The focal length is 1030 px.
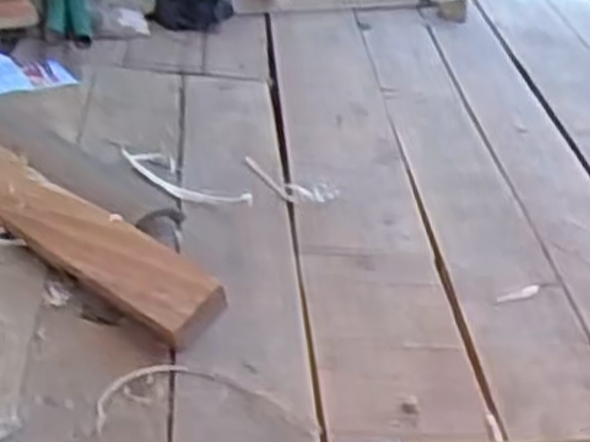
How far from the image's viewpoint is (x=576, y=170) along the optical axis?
3.201 ft

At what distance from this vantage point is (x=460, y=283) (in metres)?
0.78

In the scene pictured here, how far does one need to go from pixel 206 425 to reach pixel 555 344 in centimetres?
26.3

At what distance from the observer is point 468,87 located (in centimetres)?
116.4

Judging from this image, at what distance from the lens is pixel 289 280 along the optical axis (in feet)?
2.41

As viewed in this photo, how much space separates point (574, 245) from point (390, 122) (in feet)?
0.79

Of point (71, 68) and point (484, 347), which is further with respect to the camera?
point (71, 68)

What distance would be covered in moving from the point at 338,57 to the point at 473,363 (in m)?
0.58

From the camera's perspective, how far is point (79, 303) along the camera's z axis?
69.9 centimetres

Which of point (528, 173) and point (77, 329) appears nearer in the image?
point (77, 329)

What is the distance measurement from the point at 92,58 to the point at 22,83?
0.09 meters

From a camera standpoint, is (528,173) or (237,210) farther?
(528,173)

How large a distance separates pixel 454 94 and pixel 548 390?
497mm

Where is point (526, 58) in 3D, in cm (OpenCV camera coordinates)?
(28.0, -19.7, 126.8)

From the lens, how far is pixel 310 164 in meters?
0.94

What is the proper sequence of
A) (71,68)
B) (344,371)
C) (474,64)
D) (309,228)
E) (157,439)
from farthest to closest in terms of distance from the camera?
1. (474,64)
2. (71,68)
3. (309,228)
4. (344,371)
5. (157,439)

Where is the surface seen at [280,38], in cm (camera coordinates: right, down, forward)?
(-1.7, -21.5, 121.7)

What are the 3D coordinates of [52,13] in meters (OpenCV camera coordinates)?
(-0.266, -0.228, 1.125)

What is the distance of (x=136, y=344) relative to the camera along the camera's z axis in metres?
0.68

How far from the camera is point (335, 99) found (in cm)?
105.7

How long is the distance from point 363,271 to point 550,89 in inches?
20.16

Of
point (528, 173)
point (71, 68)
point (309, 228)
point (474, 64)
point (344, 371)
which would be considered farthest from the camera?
point (474, 64)

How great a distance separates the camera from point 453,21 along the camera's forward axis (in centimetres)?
136.9
